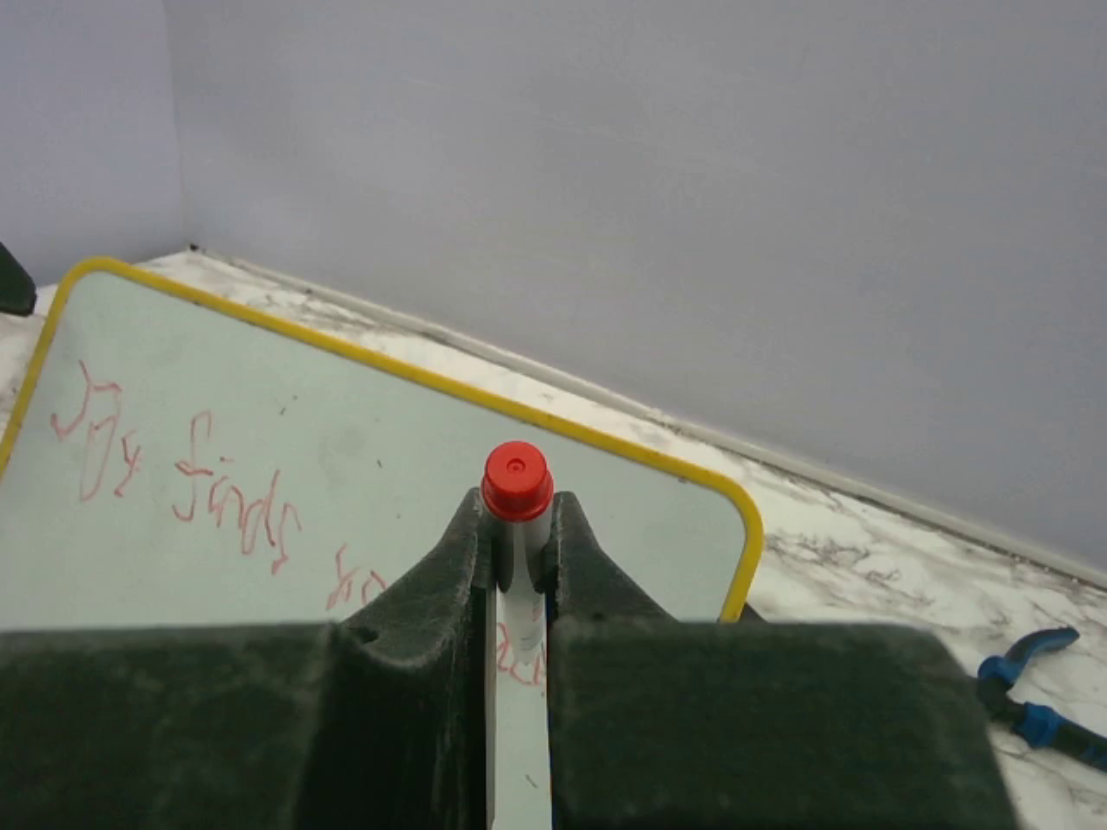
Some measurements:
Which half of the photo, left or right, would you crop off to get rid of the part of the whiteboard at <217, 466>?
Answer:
Left.
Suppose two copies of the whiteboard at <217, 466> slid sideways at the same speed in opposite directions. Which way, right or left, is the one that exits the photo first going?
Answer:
Left.
